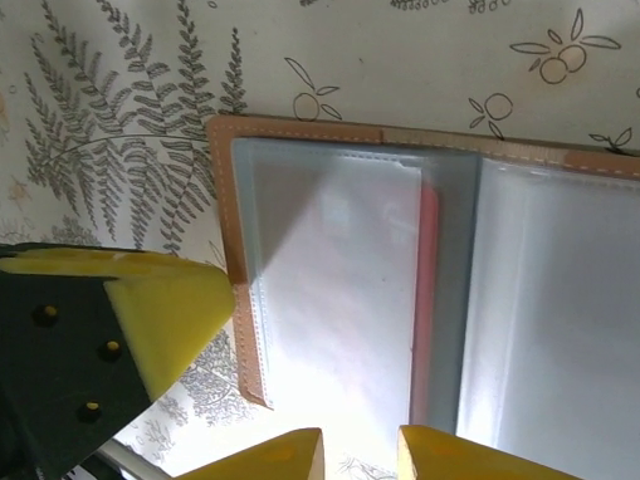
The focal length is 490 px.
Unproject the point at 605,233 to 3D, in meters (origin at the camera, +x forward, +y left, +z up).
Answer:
(0.089, -0.054, 0.001)

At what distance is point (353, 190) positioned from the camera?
0.119 metres

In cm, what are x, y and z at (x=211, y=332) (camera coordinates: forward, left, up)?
(15.0, 3.3, -2.8)

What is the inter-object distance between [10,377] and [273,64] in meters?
0.104

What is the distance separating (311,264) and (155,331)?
4.6cm

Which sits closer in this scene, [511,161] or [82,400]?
[511,161]

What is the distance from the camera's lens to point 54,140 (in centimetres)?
22.0

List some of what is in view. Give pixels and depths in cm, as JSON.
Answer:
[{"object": "fern-print cloth", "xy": [113, 113], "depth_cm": 18.8}, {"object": "card holder", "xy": [327, 302], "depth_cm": 13.7}]

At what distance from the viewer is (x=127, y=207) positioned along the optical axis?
0.204 meters

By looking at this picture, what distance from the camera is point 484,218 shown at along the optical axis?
0.336 ft

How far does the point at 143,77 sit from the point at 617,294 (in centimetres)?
15.5

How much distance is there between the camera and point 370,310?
0.129m

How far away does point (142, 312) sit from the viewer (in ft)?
0.435

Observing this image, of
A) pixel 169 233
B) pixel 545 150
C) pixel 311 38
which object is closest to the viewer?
pixel 545 150

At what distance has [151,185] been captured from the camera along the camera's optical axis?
18.9 cm

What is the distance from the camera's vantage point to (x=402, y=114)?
0.118m

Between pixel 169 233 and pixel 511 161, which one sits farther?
pixel 169 233

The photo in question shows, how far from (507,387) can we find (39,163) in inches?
8.80
